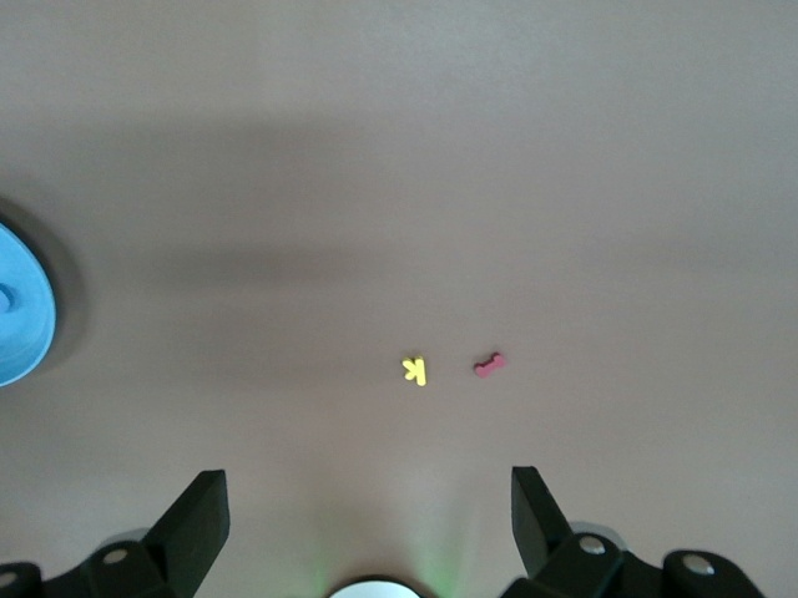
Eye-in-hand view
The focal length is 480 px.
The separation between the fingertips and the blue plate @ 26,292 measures 44.7 cm.
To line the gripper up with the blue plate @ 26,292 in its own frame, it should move 33.7 cm left and 3.5 cm up.
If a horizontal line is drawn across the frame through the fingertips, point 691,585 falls below it.
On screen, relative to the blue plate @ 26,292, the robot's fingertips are lower.
